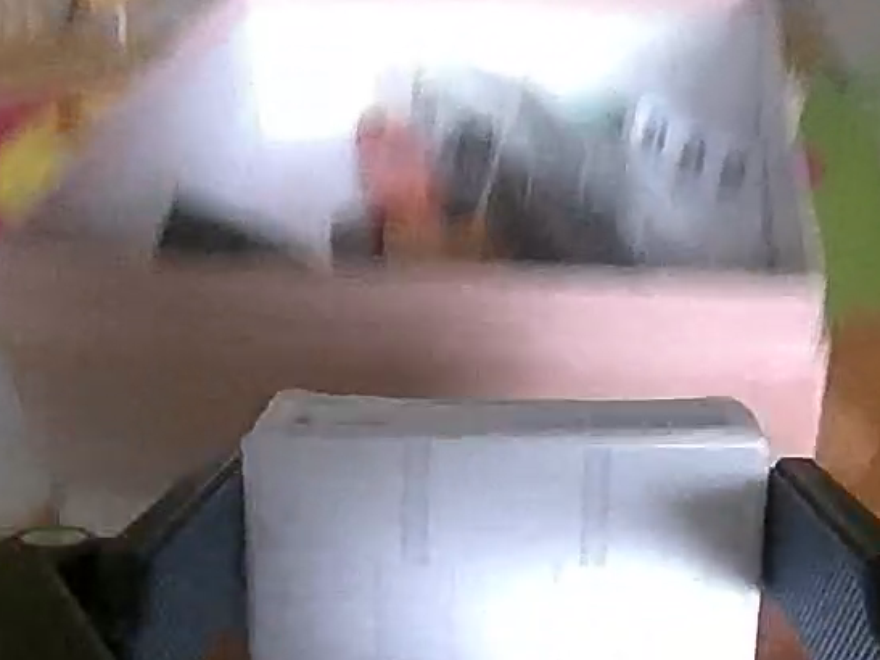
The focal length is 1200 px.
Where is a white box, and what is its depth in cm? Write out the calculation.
Position in the image: (501, 609)
Opposite edges: (248, 604), (758, 604)
Apparent span = 758 - 248 = 510 px
True span ≈ 5.4 cm
Depth = focal length * true span / apparent span = 1200 * 5.4 / 510 = 12.7 cm
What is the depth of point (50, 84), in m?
0.537
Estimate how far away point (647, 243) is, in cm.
34.4
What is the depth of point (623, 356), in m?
0.259
